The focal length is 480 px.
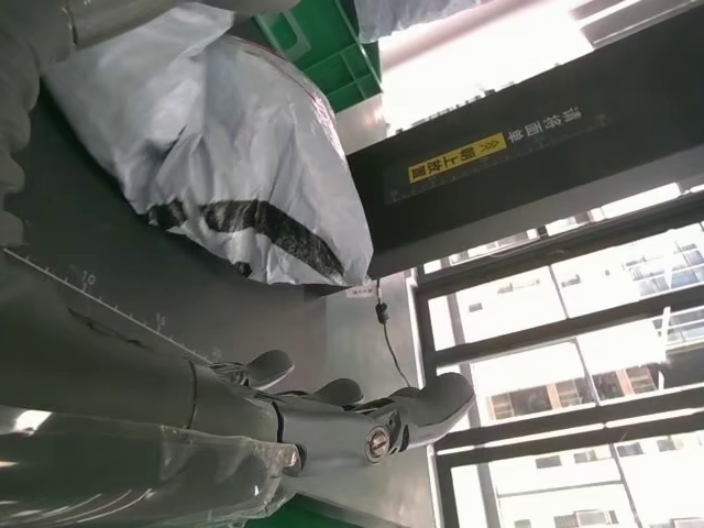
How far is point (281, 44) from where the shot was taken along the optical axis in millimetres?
658

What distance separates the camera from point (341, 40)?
657mm

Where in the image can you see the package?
[223, 132]

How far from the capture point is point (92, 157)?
0.895 ft

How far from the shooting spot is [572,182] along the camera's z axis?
0.388m

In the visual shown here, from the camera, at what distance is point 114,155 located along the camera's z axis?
0.261 meters

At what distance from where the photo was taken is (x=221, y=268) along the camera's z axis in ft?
1.157

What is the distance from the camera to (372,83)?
0.708 metres

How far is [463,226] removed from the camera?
41.8 cm

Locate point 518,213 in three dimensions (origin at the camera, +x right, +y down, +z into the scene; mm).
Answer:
(142, -43, 405)
